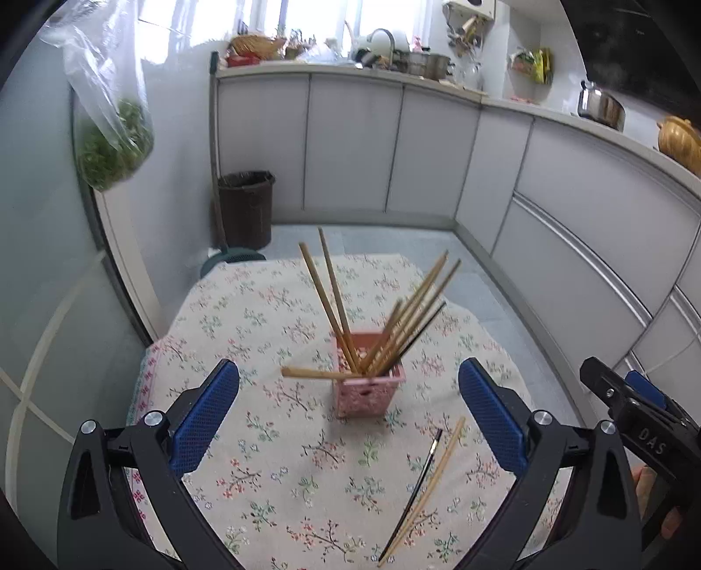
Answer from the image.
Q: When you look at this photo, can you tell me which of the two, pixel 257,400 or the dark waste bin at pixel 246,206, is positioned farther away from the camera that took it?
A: dark waste bin at pixel 246,206
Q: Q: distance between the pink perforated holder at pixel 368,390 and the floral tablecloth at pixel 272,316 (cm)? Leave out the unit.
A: 23.6
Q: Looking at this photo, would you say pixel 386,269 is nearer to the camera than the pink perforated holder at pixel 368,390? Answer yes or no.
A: No.
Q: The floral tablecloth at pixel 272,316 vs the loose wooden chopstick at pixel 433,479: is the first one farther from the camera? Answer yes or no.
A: Yes.
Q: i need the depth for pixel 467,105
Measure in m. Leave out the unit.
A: 0.987
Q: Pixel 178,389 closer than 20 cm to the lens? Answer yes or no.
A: No.
